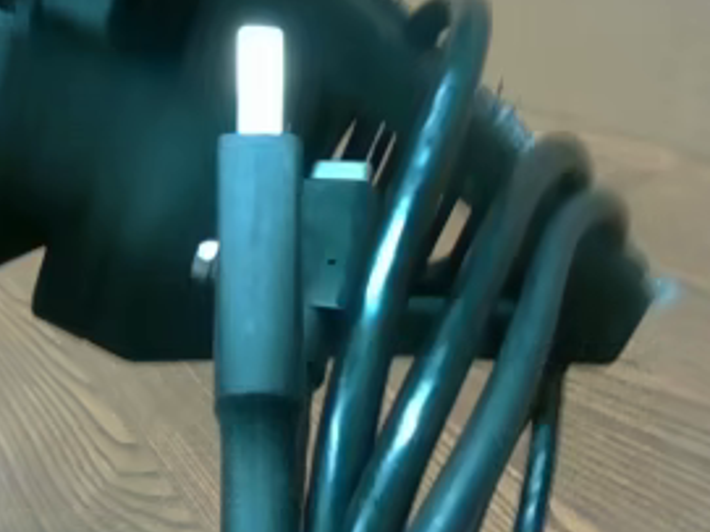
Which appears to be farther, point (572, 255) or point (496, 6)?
point (496, 6)

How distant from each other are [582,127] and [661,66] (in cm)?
11.3

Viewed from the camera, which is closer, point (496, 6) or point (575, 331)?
point (575, 331)

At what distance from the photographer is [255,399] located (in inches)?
2.94

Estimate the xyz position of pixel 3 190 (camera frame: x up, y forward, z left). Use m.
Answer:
(0.009, 0.101, 0.043)

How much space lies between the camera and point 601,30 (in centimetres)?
80.6

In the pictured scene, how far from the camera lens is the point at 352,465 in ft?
0.245

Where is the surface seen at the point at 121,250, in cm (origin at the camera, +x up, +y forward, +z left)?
(0.2, 11.6, 3.2)

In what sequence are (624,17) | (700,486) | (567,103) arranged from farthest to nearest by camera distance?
(567,103), (624,17), (700,486)

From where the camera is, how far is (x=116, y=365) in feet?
2.198

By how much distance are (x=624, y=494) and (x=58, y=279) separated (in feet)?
1.359

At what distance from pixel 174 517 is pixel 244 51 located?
462 millimetres

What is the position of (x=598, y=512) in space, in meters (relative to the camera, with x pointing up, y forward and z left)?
(-0.133, 0.459, -0.131)

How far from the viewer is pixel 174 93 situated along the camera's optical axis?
0.359 feet

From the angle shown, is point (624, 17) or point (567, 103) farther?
point (567, 103)

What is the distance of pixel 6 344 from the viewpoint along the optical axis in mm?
731

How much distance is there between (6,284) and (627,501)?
62.1cm

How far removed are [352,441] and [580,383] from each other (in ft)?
1.639

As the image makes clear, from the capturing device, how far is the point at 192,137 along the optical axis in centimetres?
11.2

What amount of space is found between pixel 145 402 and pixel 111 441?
0.139 ft

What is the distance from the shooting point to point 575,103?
2.861 ft

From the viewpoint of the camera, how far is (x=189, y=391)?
62.1cm

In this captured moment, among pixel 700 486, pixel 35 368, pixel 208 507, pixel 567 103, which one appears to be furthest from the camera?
pixel 567 103
